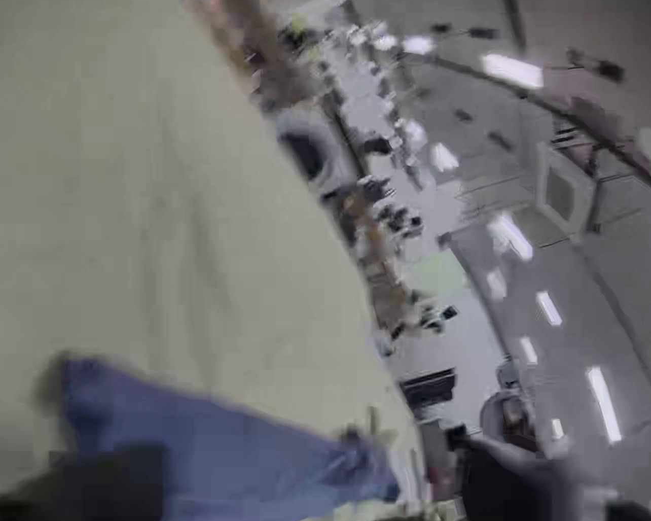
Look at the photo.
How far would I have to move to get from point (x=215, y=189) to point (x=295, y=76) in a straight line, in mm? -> 1457 mm.
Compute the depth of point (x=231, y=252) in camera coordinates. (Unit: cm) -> 33.9 cm.
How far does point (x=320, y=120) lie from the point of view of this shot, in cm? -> 147.4 cm.
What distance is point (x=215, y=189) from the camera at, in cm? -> 35.1 cm.
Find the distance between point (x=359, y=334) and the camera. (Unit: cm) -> 102.2 cm.
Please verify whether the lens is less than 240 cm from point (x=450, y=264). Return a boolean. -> False
